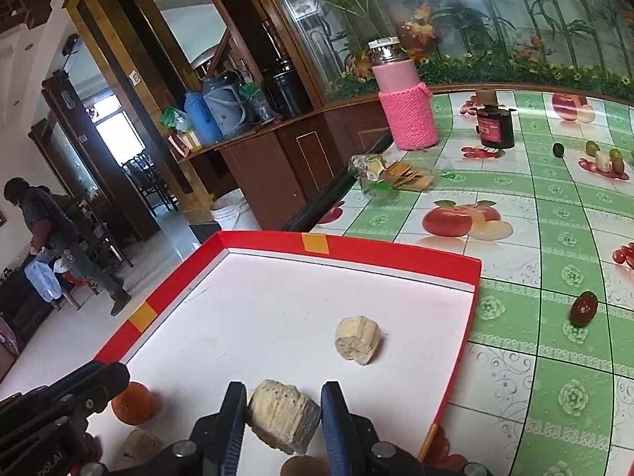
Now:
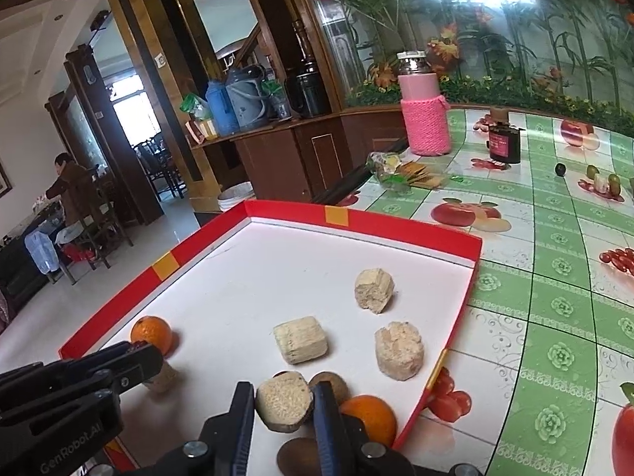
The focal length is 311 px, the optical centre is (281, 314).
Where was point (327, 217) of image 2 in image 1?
[305, 246]
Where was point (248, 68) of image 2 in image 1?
[224, 74]
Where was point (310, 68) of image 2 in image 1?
[286, 66]
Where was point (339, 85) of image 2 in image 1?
[317, 81]
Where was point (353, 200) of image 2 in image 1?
[337, 213]
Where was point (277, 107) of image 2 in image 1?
[258, 109]
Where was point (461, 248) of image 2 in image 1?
[457, 271]
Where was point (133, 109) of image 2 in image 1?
[116, 127]
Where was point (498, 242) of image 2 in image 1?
[500, 252]
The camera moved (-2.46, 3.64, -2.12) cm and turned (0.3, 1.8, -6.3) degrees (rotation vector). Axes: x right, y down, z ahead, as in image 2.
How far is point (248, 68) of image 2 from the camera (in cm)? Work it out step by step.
In image 1: (224, 74)
Lens distortion: too large to triangulate
Depth by eye ≈ 138.0 cm
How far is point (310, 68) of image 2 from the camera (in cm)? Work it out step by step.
In image 1: (286, 66)
Lens distortion: too large to triangulate
Depth by eye ≈ 120.0 cm
